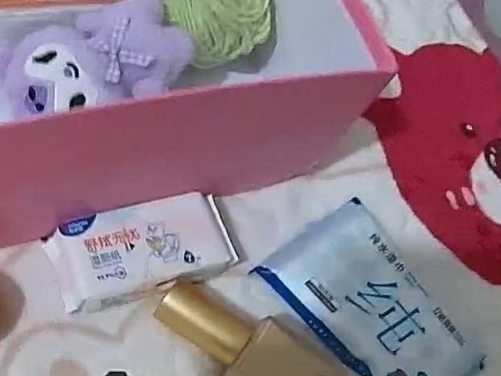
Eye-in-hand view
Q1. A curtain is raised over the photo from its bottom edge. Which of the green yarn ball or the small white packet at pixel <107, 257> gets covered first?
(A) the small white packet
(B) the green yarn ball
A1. (A)

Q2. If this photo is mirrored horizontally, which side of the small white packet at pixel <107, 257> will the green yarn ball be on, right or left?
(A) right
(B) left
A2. (B)

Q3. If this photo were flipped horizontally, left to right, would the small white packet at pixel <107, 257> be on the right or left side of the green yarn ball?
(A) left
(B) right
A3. (B)

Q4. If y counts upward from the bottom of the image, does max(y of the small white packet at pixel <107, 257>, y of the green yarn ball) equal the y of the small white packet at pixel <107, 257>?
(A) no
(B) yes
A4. (A)

